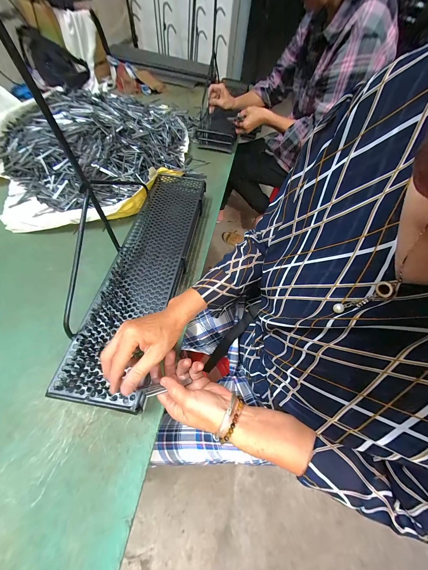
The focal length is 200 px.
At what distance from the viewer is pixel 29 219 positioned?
55.2 cm

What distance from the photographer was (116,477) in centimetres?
31.9

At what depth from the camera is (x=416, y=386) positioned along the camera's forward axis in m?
0.158

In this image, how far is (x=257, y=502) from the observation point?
76.5 cm

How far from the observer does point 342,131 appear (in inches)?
8.29

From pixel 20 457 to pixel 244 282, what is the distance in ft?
1.507

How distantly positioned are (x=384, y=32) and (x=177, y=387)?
98.7 cm

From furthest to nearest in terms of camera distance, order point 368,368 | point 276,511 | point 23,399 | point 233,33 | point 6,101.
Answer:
point 233,33 → point 6,101 → point 276,511 → point 23,399 → point 368,368

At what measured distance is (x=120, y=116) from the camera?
30.06 inches

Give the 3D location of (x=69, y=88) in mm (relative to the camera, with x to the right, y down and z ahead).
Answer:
(-532, -725, 753)

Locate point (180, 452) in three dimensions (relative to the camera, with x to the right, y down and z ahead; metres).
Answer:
(-0.069, 0.340, 0.416)

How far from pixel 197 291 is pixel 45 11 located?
163.7cm

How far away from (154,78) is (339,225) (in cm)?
155.8

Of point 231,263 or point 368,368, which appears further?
point 231,263

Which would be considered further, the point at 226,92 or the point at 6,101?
the point at 6,101

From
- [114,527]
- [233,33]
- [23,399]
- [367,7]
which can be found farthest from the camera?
[233,33]

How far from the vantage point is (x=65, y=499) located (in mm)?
304

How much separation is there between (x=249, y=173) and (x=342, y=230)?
988 millimetres

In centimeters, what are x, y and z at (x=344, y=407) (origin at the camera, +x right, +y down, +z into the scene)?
(12.9, 12.1, 20.3)

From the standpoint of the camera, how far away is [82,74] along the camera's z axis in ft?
3.450

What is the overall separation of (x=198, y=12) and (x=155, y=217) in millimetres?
1792

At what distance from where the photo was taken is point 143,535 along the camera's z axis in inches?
27.10
